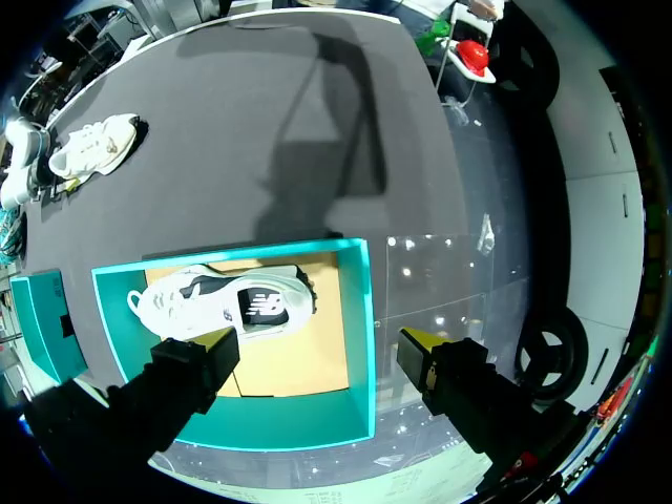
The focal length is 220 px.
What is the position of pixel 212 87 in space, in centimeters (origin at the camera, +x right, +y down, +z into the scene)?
(-23.1, -32.6, 30.7)

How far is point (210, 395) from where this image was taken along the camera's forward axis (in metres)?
0.07

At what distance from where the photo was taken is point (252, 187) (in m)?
0.34

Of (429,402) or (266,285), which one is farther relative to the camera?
(266,285)

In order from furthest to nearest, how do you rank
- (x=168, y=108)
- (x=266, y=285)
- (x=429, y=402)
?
(x=168, y=108) → (x=266, y=285) → (x=429, y=402)

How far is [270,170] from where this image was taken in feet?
1.11

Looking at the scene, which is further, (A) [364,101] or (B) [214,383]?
(A) [364,101]

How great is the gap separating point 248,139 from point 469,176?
1.44 metres

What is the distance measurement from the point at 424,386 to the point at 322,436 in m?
0.29

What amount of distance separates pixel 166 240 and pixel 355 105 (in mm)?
423

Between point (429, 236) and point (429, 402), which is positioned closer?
point (429, 402)

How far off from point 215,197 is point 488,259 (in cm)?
57.1

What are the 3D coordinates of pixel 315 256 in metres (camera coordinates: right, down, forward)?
(-0.021, 0.009, 0.350)

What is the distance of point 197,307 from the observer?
9.50 inches

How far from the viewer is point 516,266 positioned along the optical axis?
132.0 cm

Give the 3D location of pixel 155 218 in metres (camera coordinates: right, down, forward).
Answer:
(-0.312, -0.058, 0.310)

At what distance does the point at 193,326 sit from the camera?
0.24m

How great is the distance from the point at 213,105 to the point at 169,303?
1.166 feet

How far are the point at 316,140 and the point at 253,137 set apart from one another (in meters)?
0.11

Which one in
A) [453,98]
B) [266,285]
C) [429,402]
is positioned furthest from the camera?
[453,98]

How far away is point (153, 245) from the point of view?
311 millimetres

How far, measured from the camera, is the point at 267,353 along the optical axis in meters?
0.34

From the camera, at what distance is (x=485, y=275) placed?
0.41 m
